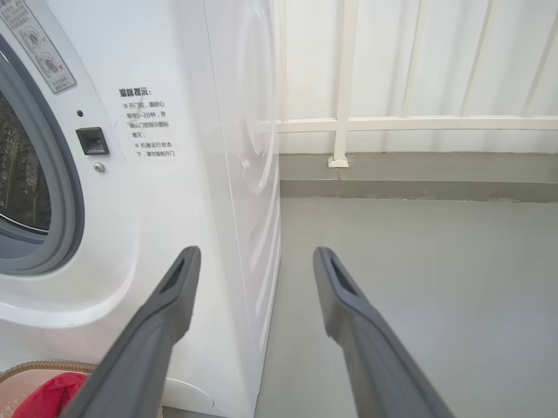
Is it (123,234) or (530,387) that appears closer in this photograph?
(123,234)

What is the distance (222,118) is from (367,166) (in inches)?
35.49

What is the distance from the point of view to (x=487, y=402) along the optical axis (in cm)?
45.7

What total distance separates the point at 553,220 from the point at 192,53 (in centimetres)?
105.8

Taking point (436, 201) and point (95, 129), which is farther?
point (436, 201)

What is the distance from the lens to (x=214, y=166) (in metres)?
0.212

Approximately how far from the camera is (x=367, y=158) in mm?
1107

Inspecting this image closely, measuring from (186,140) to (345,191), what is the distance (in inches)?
33.32

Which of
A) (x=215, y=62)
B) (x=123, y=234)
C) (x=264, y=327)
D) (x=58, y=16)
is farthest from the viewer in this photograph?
(x=264, y=327)

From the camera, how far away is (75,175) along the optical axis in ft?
0.757

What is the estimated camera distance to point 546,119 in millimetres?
916

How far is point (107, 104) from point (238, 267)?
7.39 inches

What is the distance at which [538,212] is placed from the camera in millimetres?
876

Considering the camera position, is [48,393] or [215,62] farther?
[48,393]

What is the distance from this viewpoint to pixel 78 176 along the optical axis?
0.229 m

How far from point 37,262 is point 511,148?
1395 mm

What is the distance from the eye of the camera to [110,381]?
0.050m

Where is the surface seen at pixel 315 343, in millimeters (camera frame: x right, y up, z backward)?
(70, -258, -553)

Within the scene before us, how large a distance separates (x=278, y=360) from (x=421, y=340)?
10.63 inches

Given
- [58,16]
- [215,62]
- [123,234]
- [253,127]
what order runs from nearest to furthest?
[58,16] < [215,62] < [123,234] < [253,127]

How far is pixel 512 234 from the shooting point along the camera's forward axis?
0.796m

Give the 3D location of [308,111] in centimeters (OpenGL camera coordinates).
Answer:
(9.9, 33.0, -97.5)

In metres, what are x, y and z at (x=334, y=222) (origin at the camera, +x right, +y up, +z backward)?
(0.165, -0.040, -0.882)
